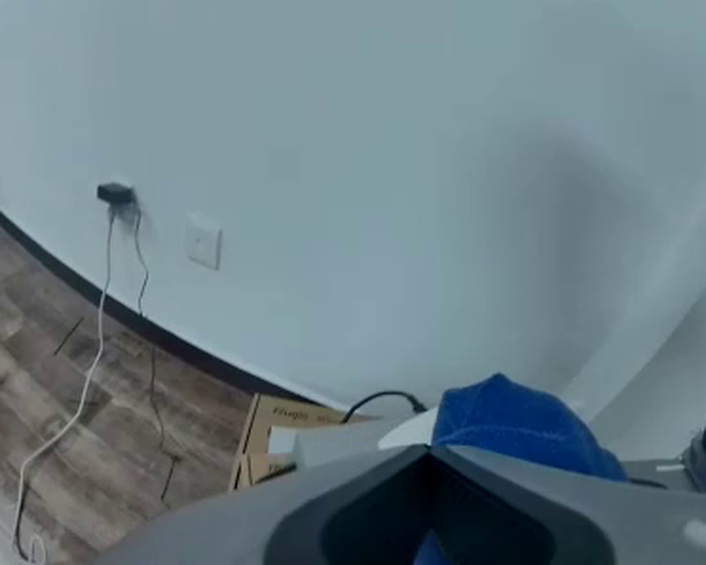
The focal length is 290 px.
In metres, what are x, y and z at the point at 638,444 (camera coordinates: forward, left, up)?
(0.362, -0.595, -0.355)

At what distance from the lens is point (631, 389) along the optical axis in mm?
333

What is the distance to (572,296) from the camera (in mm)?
418

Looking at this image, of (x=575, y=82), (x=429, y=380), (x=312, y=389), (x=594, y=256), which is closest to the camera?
(x=575, y=82)

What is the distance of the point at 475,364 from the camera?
528 mm

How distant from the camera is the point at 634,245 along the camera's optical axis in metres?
0.348

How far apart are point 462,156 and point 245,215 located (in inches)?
15.17

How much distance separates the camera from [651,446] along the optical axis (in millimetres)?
354

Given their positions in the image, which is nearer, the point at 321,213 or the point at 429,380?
the point at 321,213

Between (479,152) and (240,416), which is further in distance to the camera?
(240,416)

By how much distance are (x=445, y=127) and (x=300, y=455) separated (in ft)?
1.533

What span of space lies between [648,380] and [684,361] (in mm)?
82

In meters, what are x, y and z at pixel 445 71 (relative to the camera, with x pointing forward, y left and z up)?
(0.350, -0.116, 0.310)

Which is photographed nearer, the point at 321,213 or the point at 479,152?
the point at 479,152

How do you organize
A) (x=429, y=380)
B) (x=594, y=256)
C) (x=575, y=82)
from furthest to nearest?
(x=429, y=380)
(x=594, y=256)
(x=575, y=82)

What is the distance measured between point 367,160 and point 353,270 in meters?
0.188

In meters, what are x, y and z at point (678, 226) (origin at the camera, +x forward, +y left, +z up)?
(0.304, -0.569, 0.118)

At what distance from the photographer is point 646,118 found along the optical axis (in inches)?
10.56

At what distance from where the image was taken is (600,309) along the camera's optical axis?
16.10 inches

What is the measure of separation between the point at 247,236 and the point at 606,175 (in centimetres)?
63.1

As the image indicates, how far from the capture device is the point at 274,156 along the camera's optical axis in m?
0.473

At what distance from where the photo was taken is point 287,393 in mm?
674

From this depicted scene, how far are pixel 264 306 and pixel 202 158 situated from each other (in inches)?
12.05
